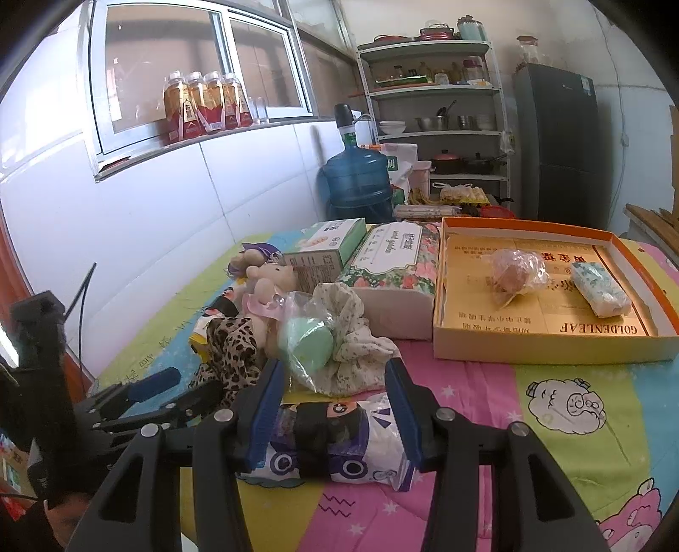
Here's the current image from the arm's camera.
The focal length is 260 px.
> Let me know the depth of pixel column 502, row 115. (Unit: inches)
Approximately 48.7 in.
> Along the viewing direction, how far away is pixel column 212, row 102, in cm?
Approximately 44.4 cm.
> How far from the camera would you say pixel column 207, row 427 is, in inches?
Approximately 2.7 in.
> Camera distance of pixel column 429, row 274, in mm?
Approximately 198 mm.
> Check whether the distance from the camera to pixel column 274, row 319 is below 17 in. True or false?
True.
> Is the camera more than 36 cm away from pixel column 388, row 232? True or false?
False.
